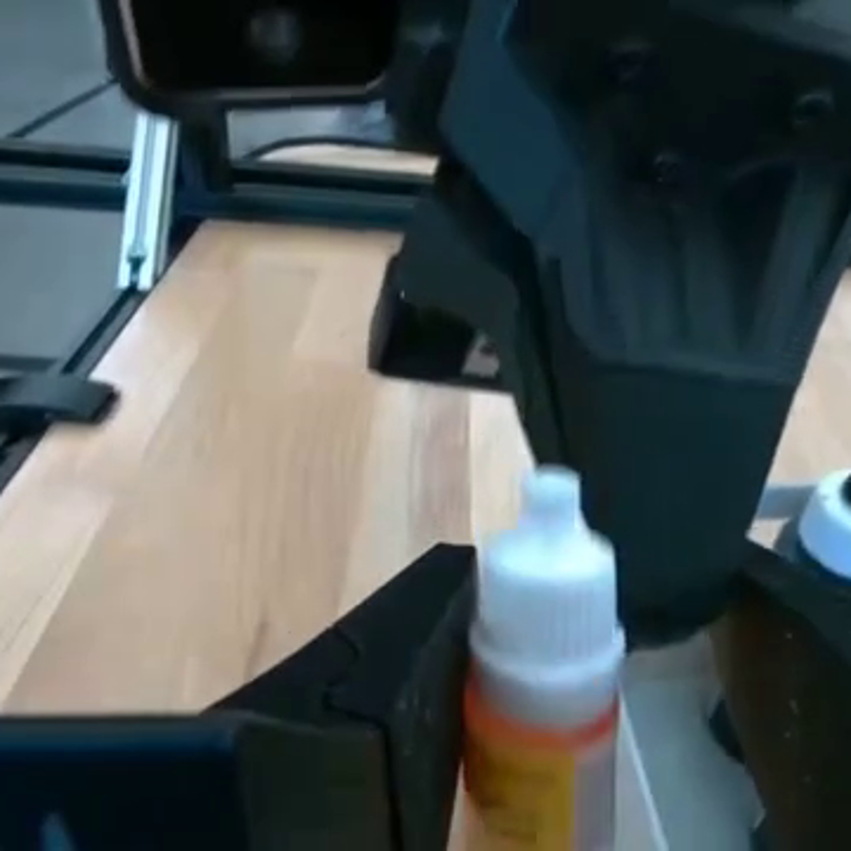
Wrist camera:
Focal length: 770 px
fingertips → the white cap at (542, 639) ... 2.9 centimeters.
